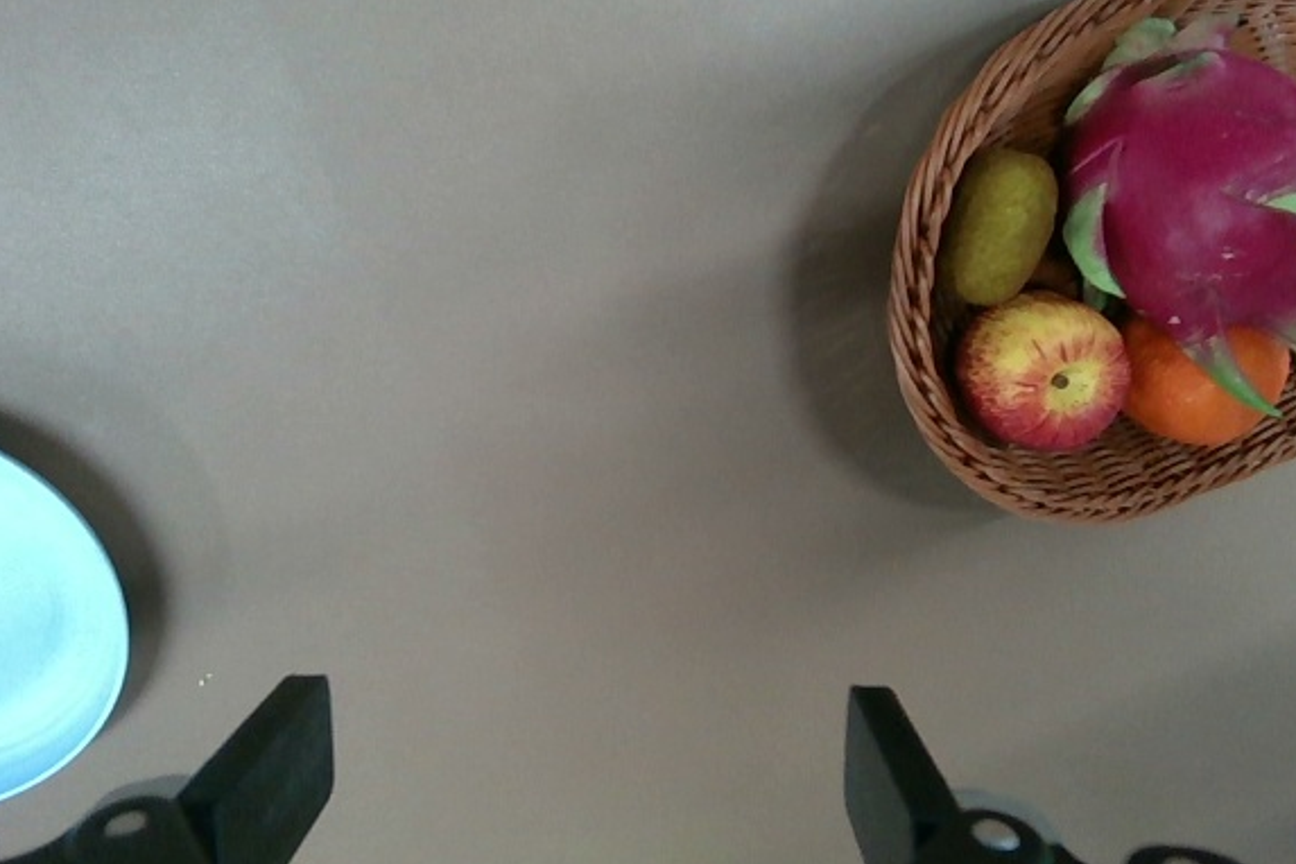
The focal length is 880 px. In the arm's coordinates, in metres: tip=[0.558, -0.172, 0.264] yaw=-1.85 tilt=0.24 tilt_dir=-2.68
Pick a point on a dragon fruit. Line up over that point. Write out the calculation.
Dragon fruit: at (1213, 200)
Spot straight below the gripper: (531, 391)
Error right in the image: about 0.261 m
Error up in the image: about 0.086 m
Image right, in the arm's axes = (cos(yaw), sin(yaw)) = (cos(-1.85), sin(-1.85)) = (-0.276, -0.961)
Image up, in the arm's axes = (-sin(yaw), cos(yaw)) = (0.961, -0.276)
Move = error right * image right + error up * image up = 0.261 * (-0.276, -0.961) + 0.086 * (0.961, -0.276) = (0.011, -0.275) m
Goal = tip + move = (0.558, -0.172) + (0.011, -0.275) = (0.569, -0.447) m
Length of the move = sqrt(0.011^2 + (-0.275)^2) = 0.275 m
Already lined up (within 0.02 m)? 0.275 >= 0.02, so no
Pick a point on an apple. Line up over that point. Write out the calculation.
Apple: at (1041, 369)
Spot straight below the gripper: (531, 391)
Error right in the image: about 0.215 m
Error up in the image: about 0.015 m
Image right, in the arm's axes = (cos(yaw), sin(yaw)) = (cos(-1.85), sin(-1.85)) = (-0.276, -0.961)
Image up, in the arm's axes = (-sin(yaw), cos(yaw)) = (0.961, -0.276)
Move = error right * image right + error up * image up = 0.215 * (-0.276, -0.961) + 0.015 * (0.961, -0.276) = (-0.045, -0.211) m
Goal = tip + move = (0.558, -0.172) + (-0.045, -0.211) = (0.513, -0.383) m
Length of the move = sqrt((-0.045)^2 + (-0.211)^2) = 0.216 m
Already lined up (within 0.02 m)? 0.216 >= 0.02, so no
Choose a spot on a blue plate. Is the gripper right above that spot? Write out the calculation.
Blue plate: at (21, 629)
Spot straight below the gripper: (531, 391)
Error right in the image: about -0.245 m
Error up in the image: about -0.099 m
Image right, in the arm's axes = (cos(yaw), sin(yaw)) = (cos(-1.85), sin(-1.85)) = (-0.276, -0.961)
Image up, in the arm's axes = (-sin(yaw), cos(yaw)) = (0.961, -0.276)
Move = error right * image right + error up * image up = -0.245 * (-0.276, -0.961) + (-0.099) * (0.961, -0.276) = (-0.028, 0.263) m
Goal = tip + move = (0.558, -0.172) + (-0.028, 0.263) = (0.530, 0.091) m
Length of the move = sqrt((-0.028)^2 + 0.263^2) = 0.264 m
Lined up (within 0.02 m)? 0.264 >= 0.02, so no
